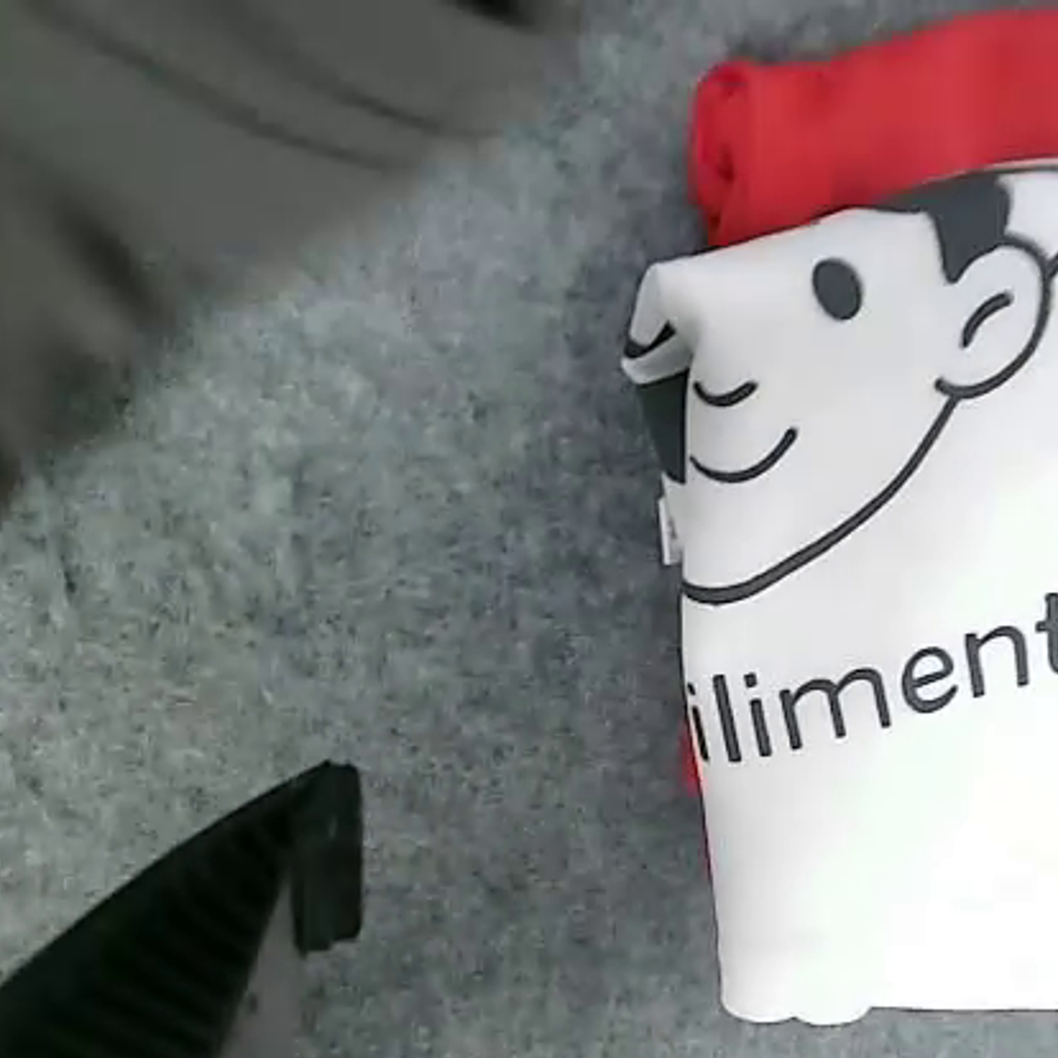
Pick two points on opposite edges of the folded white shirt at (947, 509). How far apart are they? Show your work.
Actual size ≈ 16.3 cm
Edges: (927, 193), (979, 1007)
Apparent size = √((979 - 927)² + (1007 - 193)²) = 816 px
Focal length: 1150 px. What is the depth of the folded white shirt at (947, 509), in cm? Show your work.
Distance from the camera = focal length · actual size / apparent size = 1150 · 16.3 / 816 = 23.0 cm
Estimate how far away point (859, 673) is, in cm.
22.1
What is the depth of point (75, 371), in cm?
24.0
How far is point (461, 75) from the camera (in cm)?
23.4
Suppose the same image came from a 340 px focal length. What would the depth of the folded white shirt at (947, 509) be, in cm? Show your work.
Distance from the camera = focal length · actual size / apparent size = 340 · 16.3 / 816 = 6.8 cm
